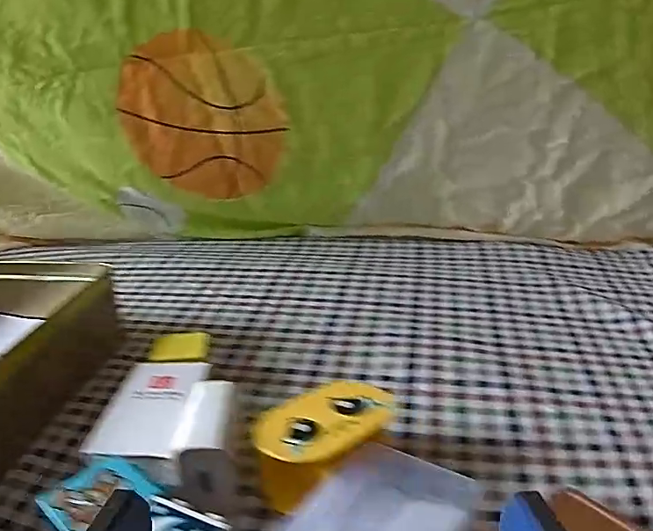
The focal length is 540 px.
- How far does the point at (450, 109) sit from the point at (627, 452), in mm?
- 317 millimeters
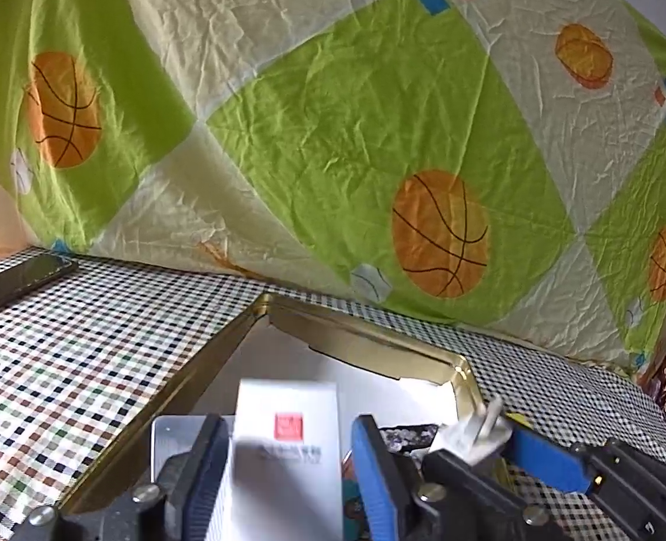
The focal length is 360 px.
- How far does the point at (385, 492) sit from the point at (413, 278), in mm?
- 398 millimeters
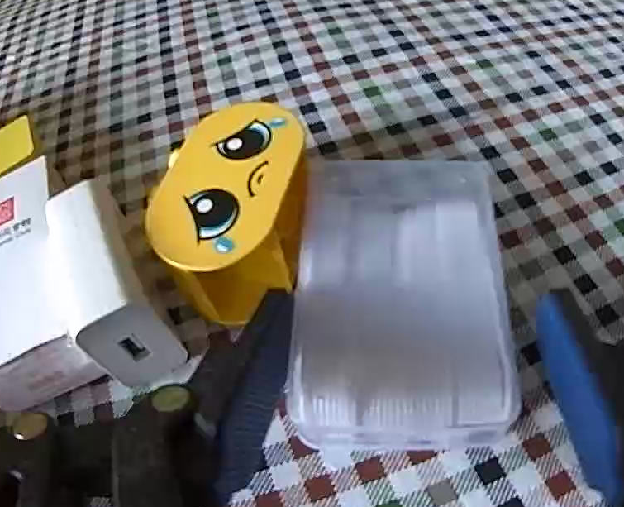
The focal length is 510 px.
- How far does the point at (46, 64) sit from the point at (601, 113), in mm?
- 283 millimeters
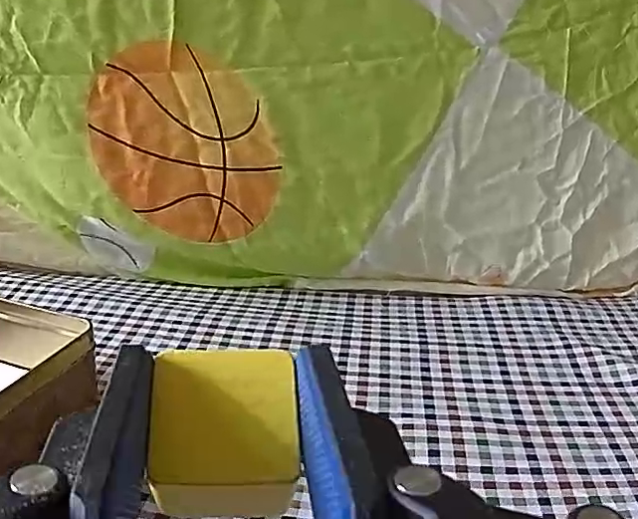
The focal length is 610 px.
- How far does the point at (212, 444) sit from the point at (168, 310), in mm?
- 372 millimeters
